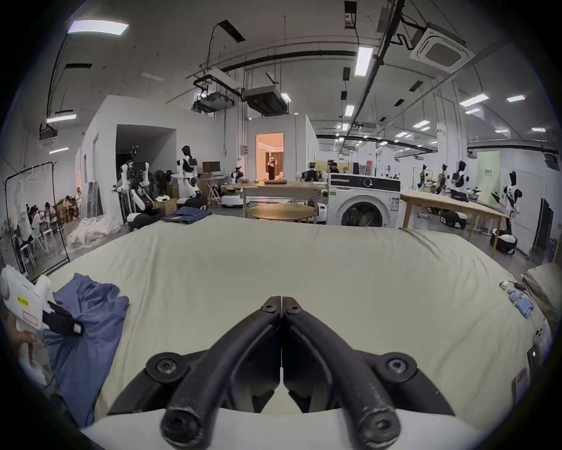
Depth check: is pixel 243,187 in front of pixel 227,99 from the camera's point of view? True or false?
True.

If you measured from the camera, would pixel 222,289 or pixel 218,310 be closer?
Pixel 218,310.

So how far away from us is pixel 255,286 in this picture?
39.7 cm.

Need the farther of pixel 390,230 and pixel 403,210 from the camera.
Pixel 403,210.

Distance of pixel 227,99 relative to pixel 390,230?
624.7 cm.

